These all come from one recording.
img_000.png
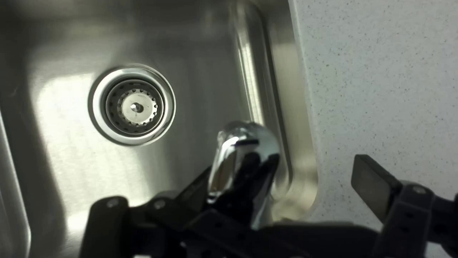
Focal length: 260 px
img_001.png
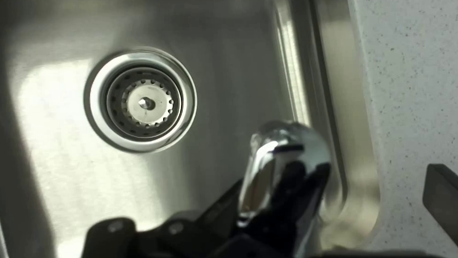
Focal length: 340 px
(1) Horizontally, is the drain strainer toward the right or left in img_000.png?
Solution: left
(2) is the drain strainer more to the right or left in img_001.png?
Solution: left
